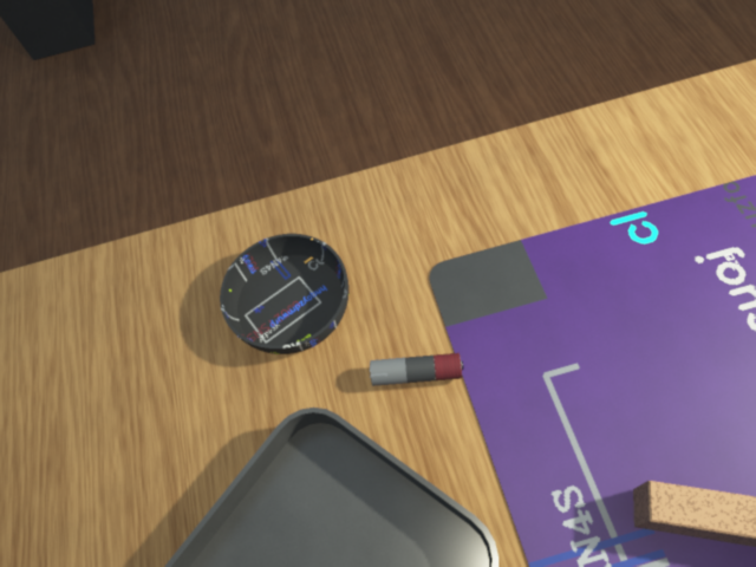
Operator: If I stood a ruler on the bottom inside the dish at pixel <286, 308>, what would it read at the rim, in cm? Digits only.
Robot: 1.7
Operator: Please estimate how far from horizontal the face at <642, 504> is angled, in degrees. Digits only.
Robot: 90
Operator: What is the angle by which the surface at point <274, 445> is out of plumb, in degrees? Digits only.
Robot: 2
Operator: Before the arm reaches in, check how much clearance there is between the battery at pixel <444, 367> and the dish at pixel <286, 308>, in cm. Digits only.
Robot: 2.9
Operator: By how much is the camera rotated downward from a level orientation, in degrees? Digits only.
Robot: 61
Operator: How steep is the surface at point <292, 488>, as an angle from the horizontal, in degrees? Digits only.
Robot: 0
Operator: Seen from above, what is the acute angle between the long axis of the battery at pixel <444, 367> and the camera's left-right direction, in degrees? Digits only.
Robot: 3
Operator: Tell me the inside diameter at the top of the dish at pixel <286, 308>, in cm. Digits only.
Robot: 7.3
